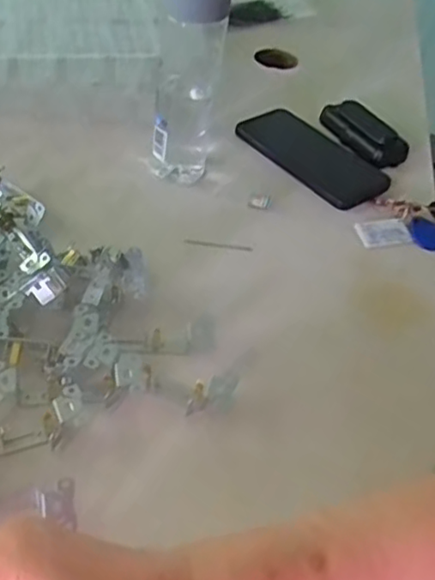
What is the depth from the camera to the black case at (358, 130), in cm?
68.6
